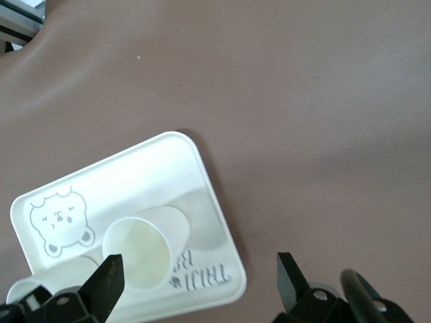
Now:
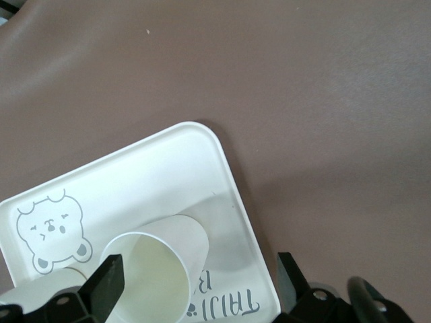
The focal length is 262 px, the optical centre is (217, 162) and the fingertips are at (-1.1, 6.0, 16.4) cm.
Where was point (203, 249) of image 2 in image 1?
[184, 233]
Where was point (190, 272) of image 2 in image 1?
[174, 250]
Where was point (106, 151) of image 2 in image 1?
[105, 155]
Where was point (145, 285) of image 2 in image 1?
[136, 259]
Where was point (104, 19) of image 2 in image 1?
[102, 46]
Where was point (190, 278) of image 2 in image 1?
[173, 255]
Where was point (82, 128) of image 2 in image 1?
[84, 135]
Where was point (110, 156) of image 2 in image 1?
[108, 159]
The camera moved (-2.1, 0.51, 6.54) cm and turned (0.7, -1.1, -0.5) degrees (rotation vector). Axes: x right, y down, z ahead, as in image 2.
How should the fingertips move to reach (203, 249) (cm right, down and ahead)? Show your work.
Match in image 1: (184, 233)
Lens distortion: small
Without the rotation = (184, 233) rotated by (-0.7, 1.1, 0.5) degrees = (188, 236)
Shift in x = 188 − 203 = -15 px
Pixels from centre = 188 − 217 = -29 px
Depth = (focal length × move right − pixels from centre × move ahead) / shift = (262 × (-2.1) − (-29) × 6.54) / (-15) = (-550.2 − (-189.66)) / (-15) = -360.54 / (-15) = 24.0 cm
Right of the camera = (x − centre x) × depth / focal length = (203 − 217) × 24.0 / 262 = -1.3 cm
Down from the camera = (y − centre y) × depth / focal length = (249 − 162) × 24.0 / 262 = 8.0 cm
Offset = (right, down, depth) − fingertips = (-1.3, 8.0, 24.0) − (-1.1, 6.0, 16.4) = (-0.2, 2.0, 7.6) cm
Would closing now pinch that exact spot? no
